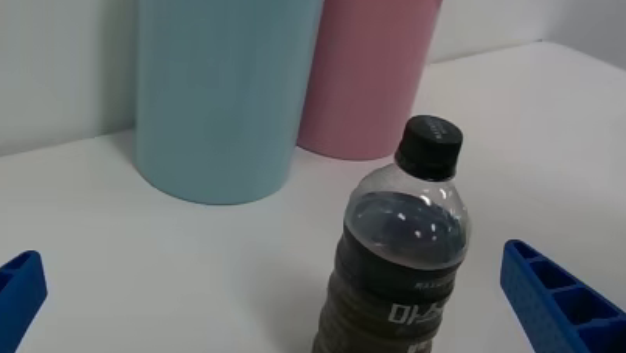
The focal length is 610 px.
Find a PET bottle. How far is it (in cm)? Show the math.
Pixel: (390, 277)
Edges: (336, 251), (454, 280)
Apparent size = √((454 - 336)² + (280 - 251)²) = 122 px
Physical size ≈ 6.5 cm
Depth = focal length · physical size / apparent size = 610 · 6.5 / 122 = 32.5 cm
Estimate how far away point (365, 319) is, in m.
0.335
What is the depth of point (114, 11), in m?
0.563
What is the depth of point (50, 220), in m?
0.487
